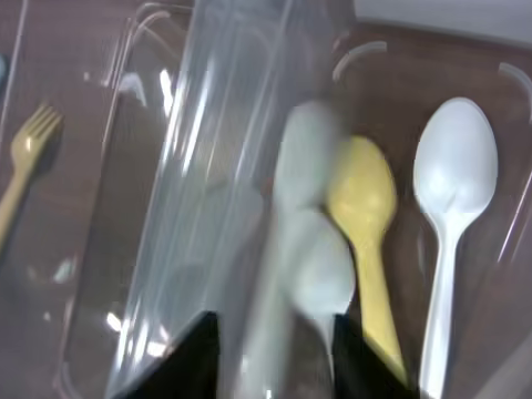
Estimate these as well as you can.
**Question:** If the image is rotated 180 degrees, which side of the white plastic spoon at (456,166) does the pale blurry spoon at (305,150) end up on: left or right?
**Answer:** right

**Question:** If this photo were rotated a quarter turn counterclockwise, would the white plastic spoon at (456,166) end up above or below the yellow plastic spoon at (364,205)?
**Answer:** above

**Question:** After a horizontal flip (left swapped with right), which half of the image would the yellow plastic spoon at (364,205) be in, left or right?
**Answer:** left

